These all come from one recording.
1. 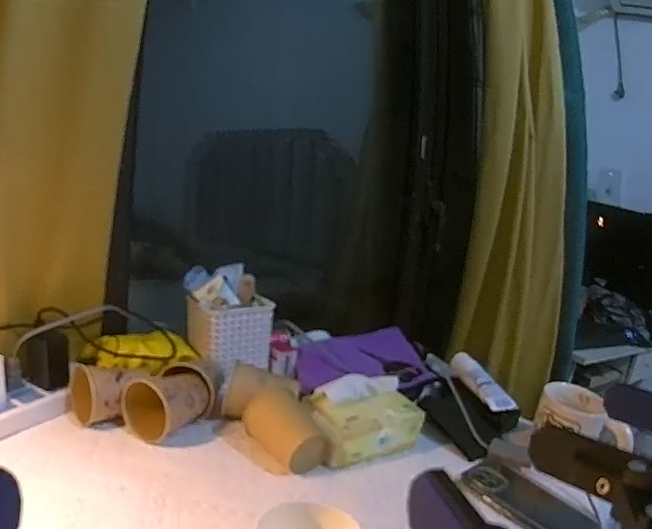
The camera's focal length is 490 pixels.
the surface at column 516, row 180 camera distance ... 45.2 in
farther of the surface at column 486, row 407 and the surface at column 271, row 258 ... The surface at column 271, row 258
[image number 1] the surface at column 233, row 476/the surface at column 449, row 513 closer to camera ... The surface at column 449, row 513
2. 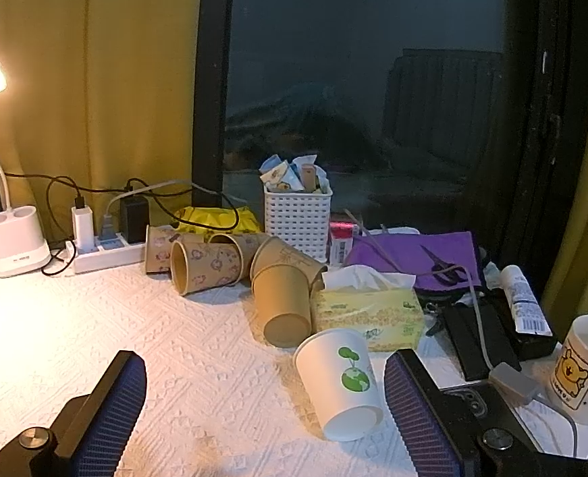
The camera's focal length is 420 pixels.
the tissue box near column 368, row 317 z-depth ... 17.1 in
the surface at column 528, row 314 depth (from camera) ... 17.3 in
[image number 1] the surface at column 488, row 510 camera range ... 17.0 in
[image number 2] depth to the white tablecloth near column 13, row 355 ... 14.5 in
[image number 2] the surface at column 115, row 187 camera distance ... 24.0 in
